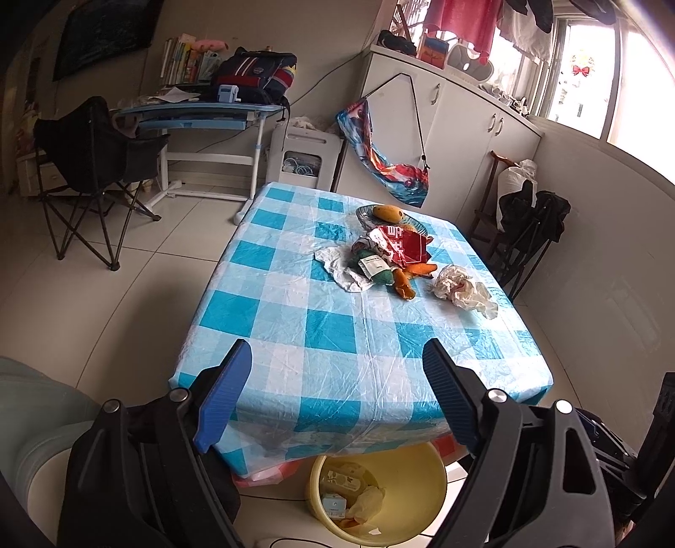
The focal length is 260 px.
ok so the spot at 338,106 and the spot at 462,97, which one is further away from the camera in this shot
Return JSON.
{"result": "spot at 338,106"}

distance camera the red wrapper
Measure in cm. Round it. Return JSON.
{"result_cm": 42}

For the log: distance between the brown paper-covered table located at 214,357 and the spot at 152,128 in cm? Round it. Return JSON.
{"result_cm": null}

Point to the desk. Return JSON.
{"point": [198, 113]}

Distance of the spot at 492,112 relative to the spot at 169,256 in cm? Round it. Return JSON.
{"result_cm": 178}

